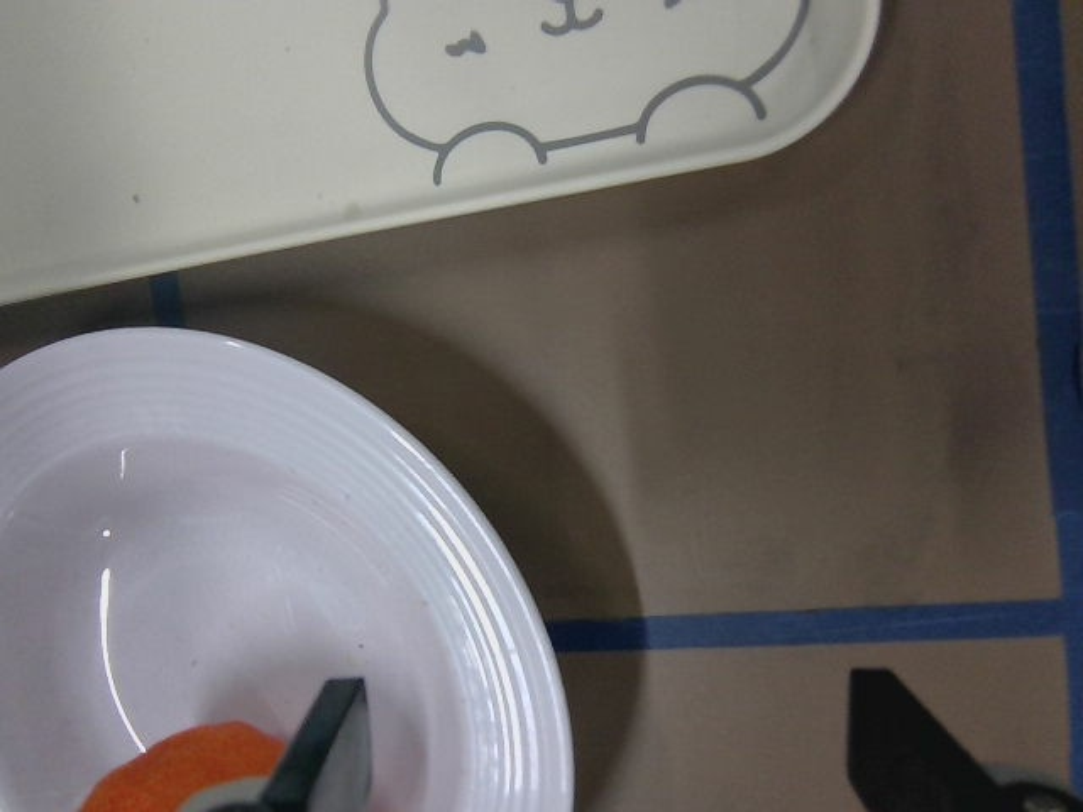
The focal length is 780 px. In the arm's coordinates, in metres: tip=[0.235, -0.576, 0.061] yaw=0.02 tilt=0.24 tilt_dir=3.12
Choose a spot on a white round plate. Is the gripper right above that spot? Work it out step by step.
White round plate: pixel (230, 537)
Going straight down, the gripper lands at: (641, 598)
Offset right in the image: about -0.124 m
Offset up in the image: about 0.013 m
Image right, in the arm's axes = (cos(yaw), sin(yaw)) = (cos(0.02), sin(0.02)) = (1.000, 0.020)
Image up, in the arm's axes = (-sin(yaw), cos(yaw)) = (-0.020, 1.000)
Move = offset right * image right + offset up * image up = -0.124 * (1.000, 0.020) + 0.013 * (-0.020, 1.000) = (-0.124, 0.011) m
New position = tip + move = (0.235, -0.576) + (-0.124, 0.011) = (0.111, -0.565) m
Distance to move = sqrt((-0.124)^2 + 0.011^2) = 0.124 m
Lined up (within 0.02 m)? 0.124 >= 0.02, so no
